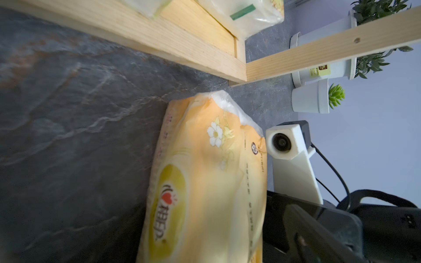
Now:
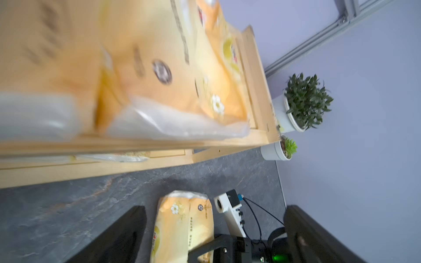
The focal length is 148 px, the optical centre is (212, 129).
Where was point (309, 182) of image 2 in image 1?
[332, 143]
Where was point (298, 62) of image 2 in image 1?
out of view
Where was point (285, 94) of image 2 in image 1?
[354, 14]
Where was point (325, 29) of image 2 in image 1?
out of view
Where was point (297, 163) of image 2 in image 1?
[321, 121]
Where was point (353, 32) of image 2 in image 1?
out of view
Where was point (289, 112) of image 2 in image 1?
hidden
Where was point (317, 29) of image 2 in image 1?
out of view
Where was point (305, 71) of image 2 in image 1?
out of view
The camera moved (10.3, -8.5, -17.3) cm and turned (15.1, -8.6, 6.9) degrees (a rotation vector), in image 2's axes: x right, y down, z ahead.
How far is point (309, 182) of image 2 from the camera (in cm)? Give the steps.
Match in image 1: (332, 143)
Lens distortion: small
Corrected for the turn = (332, 143) rotated by (-15.1, 8.6, -6.9) degrees = (386, 170)
Shift in x = 386 - 309 = 77 px
Pixels from centre = 386 - 212 = 174 px
Depth = (focal length × move right - pixels from centre × move ahead) / shift = (148 × 10.3 - 174 × (-17.3)) / 77 = (1524.4 - (-3010.2)) / 77 = 4534.6 / 77 = 58.9 cm
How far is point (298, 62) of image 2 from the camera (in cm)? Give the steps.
Match in image 1: out of view, so can't triangulate
Estimated depth ≈ 69.0 cm
